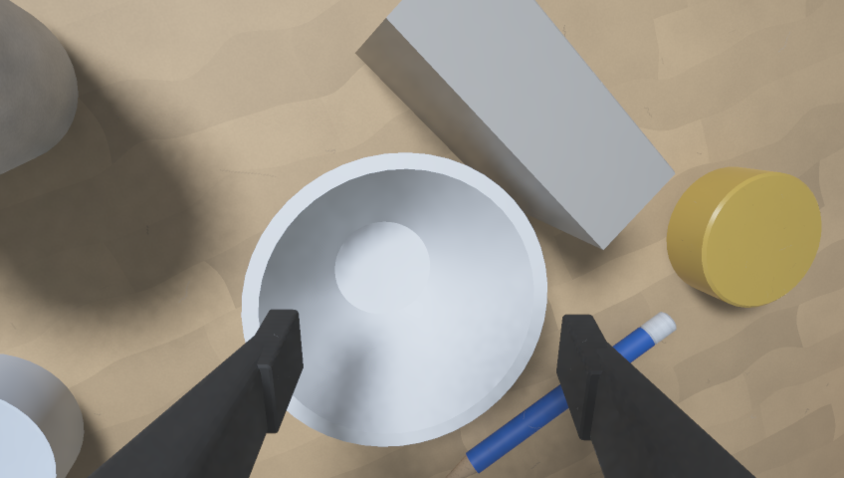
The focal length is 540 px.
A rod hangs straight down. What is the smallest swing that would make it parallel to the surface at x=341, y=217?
Approximately 29°.
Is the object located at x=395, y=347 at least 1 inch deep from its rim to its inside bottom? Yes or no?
Yes.
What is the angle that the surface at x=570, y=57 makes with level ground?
Approximately 1°.
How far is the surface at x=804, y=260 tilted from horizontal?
Approximately 0°.
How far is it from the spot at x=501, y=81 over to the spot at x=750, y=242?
Approximately 6 inches.
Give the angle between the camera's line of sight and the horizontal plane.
Approximately 72°.
